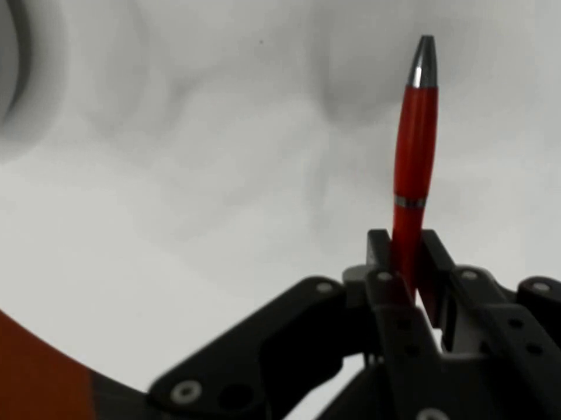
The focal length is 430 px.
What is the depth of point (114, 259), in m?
0.335
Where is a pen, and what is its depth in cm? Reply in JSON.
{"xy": [416, 139], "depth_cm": 14.0}
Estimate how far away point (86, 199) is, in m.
0.311
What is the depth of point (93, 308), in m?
0.360
